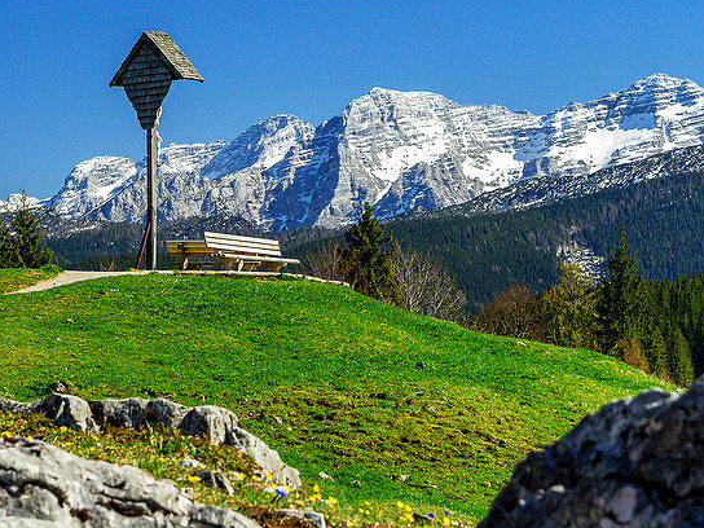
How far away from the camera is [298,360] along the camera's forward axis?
27.7 meters

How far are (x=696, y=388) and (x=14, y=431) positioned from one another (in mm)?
11072

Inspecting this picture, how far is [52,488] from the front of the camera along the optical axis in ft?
28.0

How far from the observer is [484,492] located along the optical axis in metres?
18.5

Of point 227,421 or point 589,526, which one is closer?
point 589,526

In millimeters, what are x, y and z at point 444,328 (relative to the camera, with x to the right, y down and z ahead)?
(3574, 2465, 34942)

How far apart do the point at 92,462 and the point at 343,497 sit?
24.0 ft

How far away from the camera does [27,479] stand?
8.48 meters

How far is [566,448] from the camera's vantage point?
21.5 ft

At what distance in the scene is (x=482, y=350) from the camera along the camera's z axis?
108 ft

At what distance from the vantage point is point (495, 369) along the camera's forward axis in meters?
30.2

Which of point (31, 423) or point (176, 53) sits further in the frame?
point (176, 53)

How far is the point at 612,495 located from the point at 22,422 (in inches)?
443

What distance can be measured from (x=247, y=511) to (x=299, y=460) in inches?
309

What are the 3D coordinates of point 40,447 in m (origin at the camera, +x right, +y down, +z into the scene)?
(-3.32, 1.95, 9.87)

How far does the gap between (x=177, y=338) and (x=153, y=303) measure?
423cm

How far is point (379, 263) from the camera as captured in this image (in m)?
73.1

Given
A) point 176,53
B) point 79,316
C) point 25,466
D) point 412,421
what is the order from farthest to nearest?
point 176,53
point 79,316
point 412,421
point 25,466

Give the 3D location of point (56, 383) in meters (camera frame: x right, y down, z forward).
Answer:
(-7.05, 2.85, 21.95)

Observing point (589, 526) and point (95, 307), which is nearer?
point (589, 526)

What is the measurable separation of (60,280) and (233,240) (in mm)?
7542

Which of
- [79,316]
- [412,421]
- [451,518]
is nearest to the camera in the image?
[451,518]

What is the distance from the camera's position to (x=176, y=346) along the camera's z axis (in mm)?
28100
